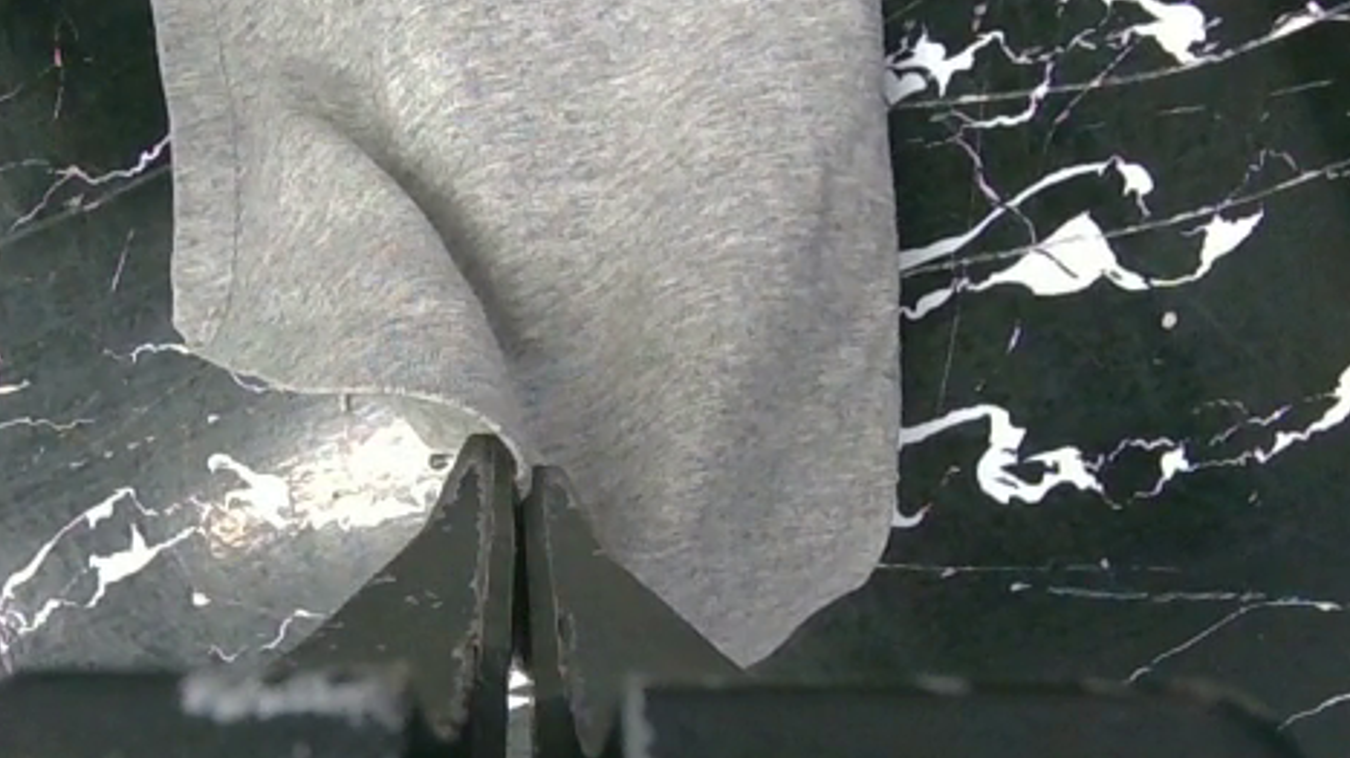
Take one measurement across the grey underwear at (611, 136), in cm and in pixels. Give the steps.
Actual span ≈ 14.8 cm
Endpoints: (175, 190), (887, 103)
Span in the image = sqrt((887 - 175)^2 + (190 - 103)^2) = 717 px
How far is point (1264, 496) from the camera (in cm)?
22.1
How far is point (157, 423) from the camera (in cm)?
25.6
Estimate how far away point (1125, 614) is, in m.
0.226
